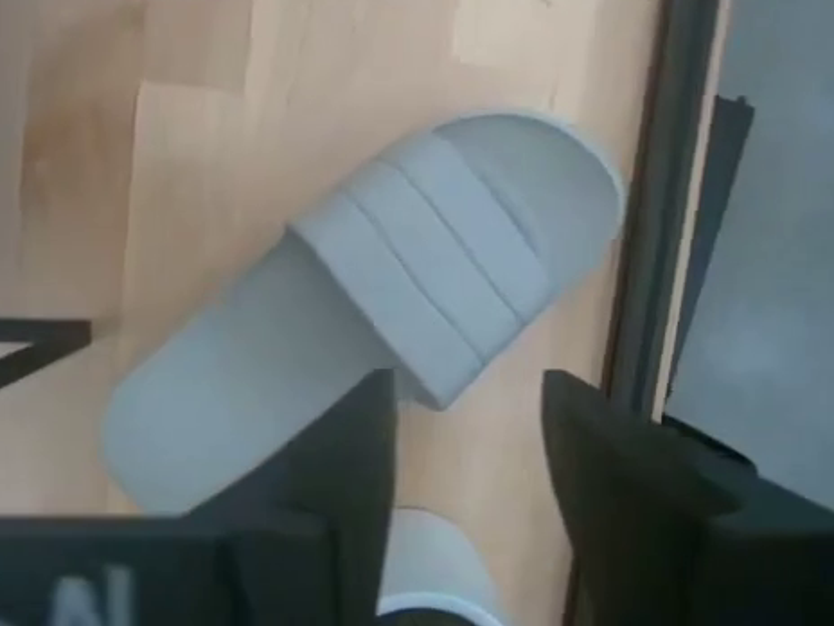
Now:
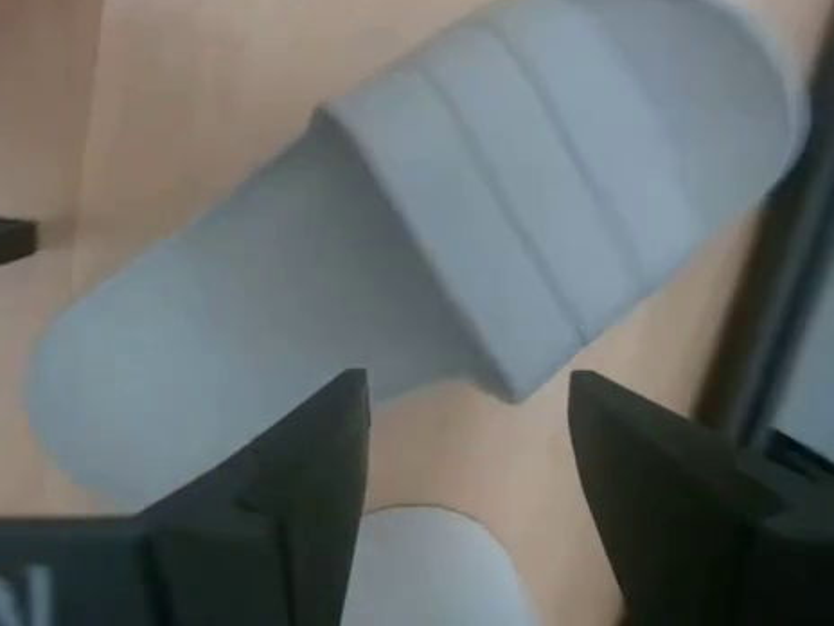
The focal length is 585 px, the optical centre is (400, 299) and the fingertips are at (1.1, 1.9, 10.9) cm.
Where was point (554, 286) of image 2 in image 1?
[456, 328]
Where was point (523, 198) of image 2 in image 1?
[426, 273]
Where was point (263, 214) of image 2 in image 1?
[255, 301]
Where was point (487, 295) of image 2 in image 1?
[411, 339]
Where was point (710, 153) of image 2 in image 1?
[564, 224]
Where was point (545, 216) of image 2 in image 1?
[443, 283]
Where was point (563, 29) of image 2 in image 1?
[440, 158]
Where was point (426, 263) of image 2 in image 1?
[368, 323]
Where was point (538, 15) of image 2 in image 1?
[424, 148]
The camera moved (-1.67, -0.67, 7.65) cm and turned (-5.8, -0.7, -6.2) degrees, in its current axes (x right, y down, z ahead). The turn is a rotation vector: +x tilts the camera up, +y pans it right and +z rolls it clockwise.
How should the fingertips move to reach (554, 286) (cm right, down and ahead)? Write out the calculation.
In image 1: (456, 328)
Lens distortion: small
Without the rotation = (456, 328) rotated by (5.8, 0.7, 6.2) degrees = (463, 275)
Disparity in x = 463 − 554 = -91 px
Pixels from centre = 463 − 400 = 63 px
Depth = (focal length × move right − pixels from centre × move ahead) ÷ disparity = (585 × (-1.67) − 63 × 7.65) ÷ (-91) = (-976.95 − 481.95) ÷ (-91) = -1458.9 ÷ (-91) = 16.0 cm
Right of the camera = (x − centre x) × depth ÷ focal length = (554 − 400) × 16.0 ÷ 585 = 4.2 cm
Down from the camera = (y − centre y) × depth ÷ focal length = (286 − 299) × 16.0 ÷ 585 = -0.4 cm
From the fingertips = (right, down, depth) − fingertips = (4.2, -0.4, 16.0) − (1.1, 1.9, 10.9) = (3.1, -2.3, 5.1) cm
Between the fingers? no
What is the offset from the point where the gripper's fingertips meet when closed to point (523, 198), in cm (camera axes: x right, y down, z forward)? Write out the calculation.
In image 1: (426, 273)
Lens distortion: small
Without the rotation = (426, 273) rotated by (5.8, 0.7, 6.2) degrees = (439, 217)
Disparity in x = 439 − 523 = -84 px
Pixels from centre = 439 − 400 = 39 px
Depth = (focal length × move right − pixels from centre × move ahead) ÷ disparity = (585 × (-1.67) − 39 × 7.65) ÷ (-84) = (-976.95 − 298.35) ÷ (-84) = -1275.3 ÷ (-84) = 15.2 cm
Right of the camera = (x − centre x) × depth ÷ focal length = (523 − 400) × 15.2 ÷ 585 = 3.2 cm
Down from the camera = (y − centre y) × depth ÷ focal length = (198 − 299) × 15.2 ÷ 585 = -2.6 cm
From the fingertips = (right, down, depth) − fingertips = (3.2, -2.6, 15.2) − (1.1, 1.9, 10.9) = (2.1, -4.5, 4.3) cm
Between the fingers? no
